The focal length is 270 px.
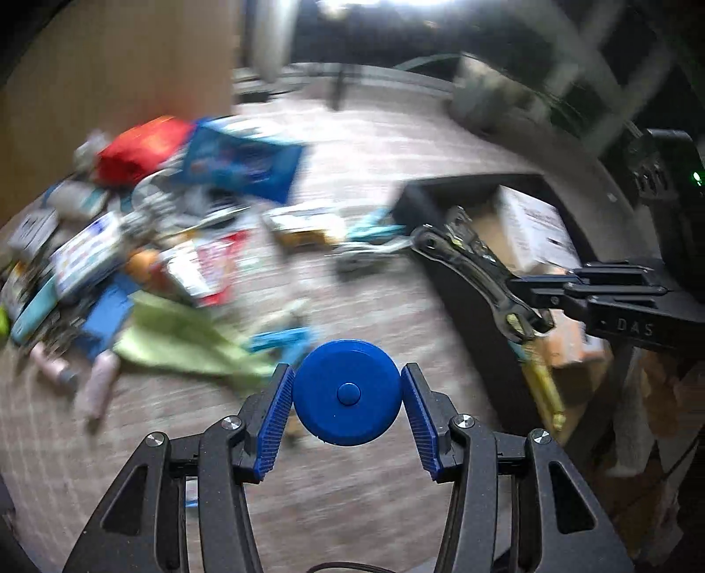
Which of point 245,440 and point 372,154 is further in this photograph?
point 372,154

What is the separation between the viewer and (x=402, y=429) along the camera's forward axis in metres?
0.199

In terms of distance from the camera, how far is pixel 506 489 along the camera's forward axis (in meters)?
0.185

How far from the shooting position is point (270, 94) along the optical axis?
1.048ft

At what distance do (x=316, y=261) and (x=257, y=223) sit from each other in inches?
2.52

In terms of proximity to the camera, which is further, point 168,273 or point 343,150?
point 343,150

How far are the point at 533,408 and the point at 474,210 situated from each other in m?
0.239

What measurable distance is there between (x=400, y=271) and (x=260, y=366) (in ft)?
0.491

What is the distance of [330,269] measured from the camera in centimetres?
23.0

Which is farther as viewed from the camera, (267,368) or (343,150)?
(343,150)

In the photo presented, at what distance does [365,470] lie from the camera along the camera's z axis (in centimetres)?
17.7

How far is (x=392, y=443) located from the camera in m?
0.192

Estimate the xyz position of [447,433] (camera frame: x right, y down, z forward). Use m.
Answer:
(0.030, 0.042, 0.071)

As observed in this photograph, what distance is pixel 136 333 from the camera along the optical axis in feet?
0.530

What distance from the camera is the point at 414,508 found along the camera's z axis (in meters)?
0.172

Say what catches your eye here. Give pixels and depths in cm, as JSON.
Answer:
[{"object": "green cloth", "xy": [176, 337], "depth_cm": 17.2}, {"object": "red bag", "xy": [141, 148], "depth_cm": 19.1}]

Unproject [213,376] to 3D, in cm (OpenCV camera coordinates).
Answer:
(-9.8, 5.8, 17.1)

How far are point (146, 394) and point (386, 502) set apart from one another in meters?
0.203
